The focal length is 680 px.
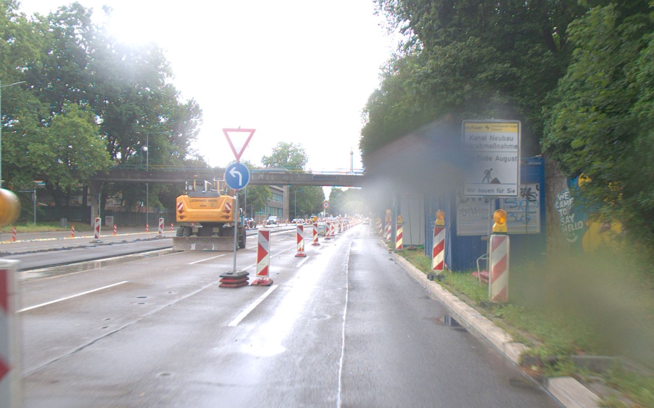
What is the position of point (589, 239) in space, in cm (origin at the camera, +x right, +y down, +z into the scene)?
(868, 113, 2216)

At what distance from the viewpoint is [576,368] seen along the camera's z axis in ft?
20.3

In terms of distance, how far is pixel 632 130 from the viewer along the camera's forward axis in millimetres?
13398

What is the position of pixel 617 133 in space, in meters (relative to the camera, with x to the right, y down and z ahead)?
(6.91, -1.60, 15.98)

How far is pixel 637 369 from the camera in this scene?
6672mm

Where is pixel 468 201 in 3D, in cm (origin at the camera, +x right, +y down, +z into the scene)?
(358, -7, 1710)

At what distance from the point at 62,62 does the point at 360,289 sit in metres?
67.2

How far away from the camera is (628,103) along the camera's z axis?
46.9 ft

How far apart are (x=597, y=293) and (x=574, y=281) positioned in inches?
86.1

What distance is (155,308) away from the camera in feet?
37.6

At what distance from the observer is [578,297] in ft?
38.0

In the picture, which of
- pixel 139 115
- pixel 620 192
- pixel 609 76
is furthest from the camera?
pixel 139 115

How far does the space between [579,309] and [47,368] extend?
8016 millimetres

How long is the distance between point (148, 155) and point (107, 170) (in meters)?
14.4

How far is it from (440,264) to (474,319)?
633 cm

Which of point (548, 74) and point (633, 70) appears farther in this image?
point (548, 74)

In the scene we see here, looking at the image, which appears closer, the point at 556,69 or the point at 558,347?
the point at 558,347

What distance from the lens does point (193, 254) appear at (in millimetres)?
27115

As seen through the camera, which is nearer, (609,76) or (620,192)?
(609,76)

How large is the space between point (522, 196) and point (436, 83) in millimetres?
8083

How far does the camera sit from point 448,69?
24.7 meters

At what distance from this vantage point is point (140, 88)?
79417 mm

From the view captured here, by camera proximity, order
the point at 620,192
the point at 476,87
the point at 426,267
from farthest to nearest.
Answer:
1. the point at 476,87
2. the point at 426,267
3. the point at 620,192
